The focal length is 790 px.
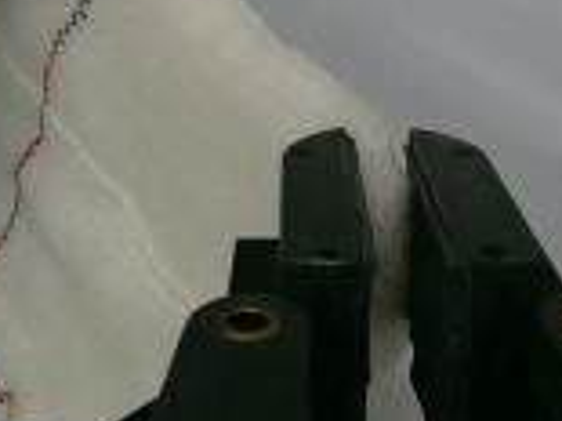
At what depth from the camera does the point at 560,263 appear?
7.21 inches

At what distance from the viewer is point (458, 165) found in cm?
9.9

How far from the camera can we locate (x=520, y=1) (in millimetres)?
237

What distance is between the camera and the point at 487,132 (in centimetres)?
21.2

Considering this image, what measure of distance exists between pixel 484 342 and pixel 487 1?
0.187 m

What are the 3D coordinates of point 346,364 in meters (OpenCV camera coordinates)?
(0.006, 0.015, 0.078)

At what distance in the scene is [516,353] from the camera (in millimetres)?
78

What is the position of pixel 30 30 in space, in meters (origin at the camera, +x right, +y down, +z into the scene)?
(-0.058, -0.042, 0.182)

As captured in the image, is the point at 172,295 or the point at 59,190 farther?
the point at 59,190

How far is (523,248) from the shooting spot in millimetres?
78

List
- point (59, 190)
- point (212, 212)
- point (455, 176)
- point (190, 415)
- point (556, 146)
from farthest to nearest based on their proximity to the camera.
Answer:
1. point (556, 146)
2. point (59, 190)
3. point (212, 212)
4. point (455, 176)
5. point (190, 415)

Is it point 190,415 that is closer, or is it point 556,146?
point 190,415

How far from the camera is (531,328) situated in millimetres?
73

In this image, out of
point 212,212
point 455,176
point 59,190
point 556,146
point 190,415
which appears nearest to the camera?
point 190,415

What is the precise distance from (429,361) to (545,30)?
0.552ft

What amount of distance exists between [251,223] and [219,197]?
0.011 meters

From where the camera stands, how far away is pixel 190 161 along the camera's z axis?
0.146m

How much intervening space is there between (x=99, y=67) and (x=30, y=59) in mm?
23

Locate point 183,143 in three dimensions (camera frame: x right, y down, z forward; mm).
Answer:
(-18, -13, 149)

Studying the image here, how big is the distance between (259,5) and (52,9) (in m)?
0.107

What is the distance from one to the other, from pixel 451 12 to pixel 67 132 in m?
0.130

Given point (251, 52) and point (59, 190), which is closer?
point (251, 52)

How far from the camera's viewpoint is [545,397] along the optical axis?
69 mm
